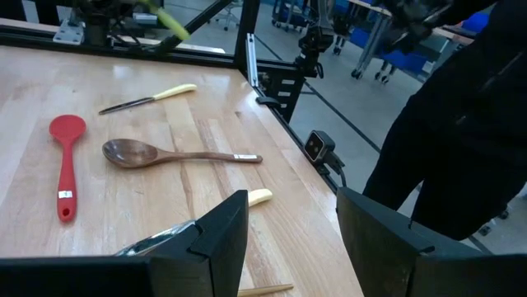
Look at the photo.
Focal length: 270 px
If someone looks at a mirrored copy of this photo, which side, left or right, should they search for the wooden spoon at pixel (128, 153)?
Right.

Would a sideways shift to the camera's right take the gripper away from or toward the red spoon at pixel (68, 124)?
Away from.

